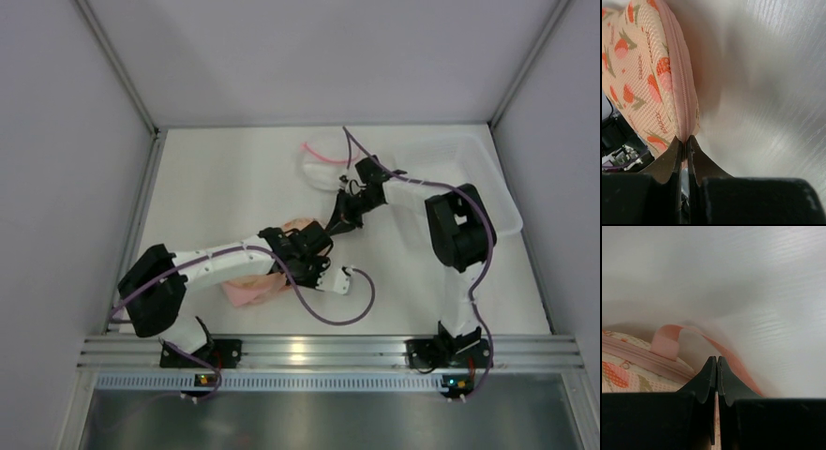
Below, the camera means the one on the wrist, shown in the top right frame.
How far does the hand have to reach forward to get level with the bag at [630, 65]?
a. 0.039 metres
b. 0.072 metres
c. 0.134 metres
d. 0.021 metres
b. 0.072 metres

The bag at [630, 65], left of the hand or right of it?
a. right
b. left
b. left

